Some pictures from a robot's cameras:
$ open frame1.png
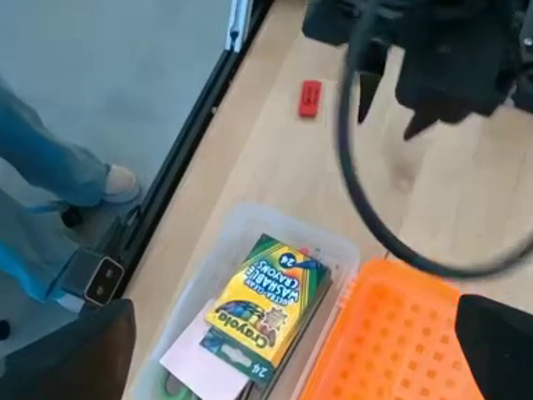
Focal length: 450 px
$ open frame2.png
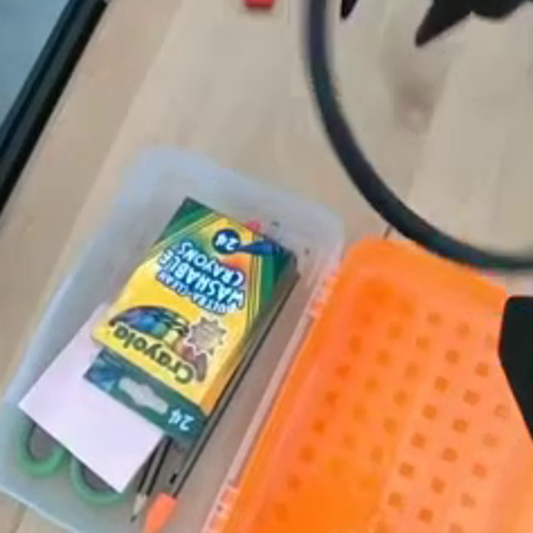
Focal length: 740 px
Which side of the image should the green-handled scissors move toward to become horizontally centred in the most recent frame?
right
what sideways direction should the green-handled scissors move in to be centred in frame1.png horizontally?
right
